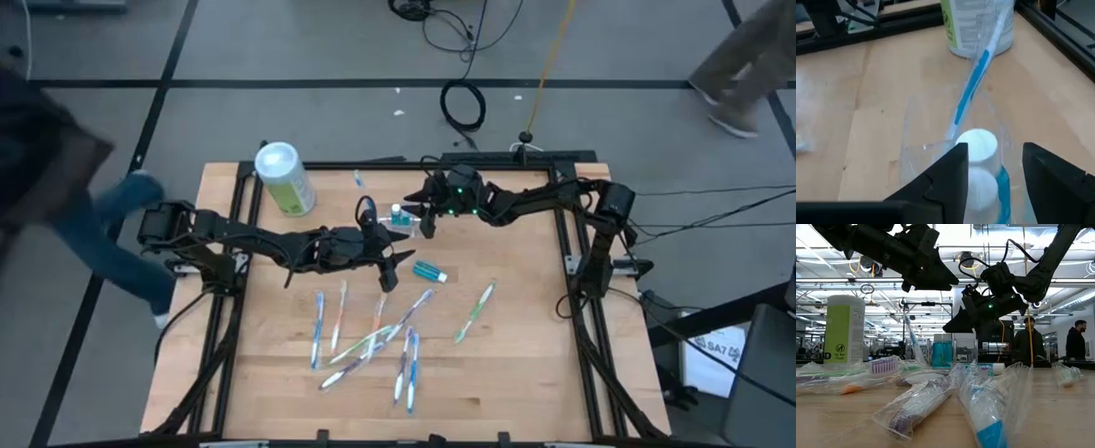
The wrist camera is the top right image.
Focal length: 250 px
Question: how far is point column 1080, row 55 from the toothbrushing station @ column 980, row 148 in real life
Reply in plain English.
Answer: Close to 10.2 inches.

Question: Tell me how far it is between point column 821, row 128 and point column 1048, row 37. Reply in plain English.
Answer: Around 13.8 inches.

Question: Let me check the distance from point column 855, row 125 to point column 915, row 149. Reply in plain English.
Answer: I get 3.7 inches.

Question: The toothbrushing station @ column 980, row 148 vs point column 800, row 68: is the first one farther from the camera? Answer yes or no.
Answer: No.

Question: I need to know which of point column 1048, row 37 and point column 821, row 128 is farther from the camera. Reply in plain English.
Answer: Point column 1048, row 37, by depth.

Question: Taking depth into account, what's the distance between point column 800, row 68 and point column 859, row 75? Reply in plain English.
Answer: ~5.1 inches

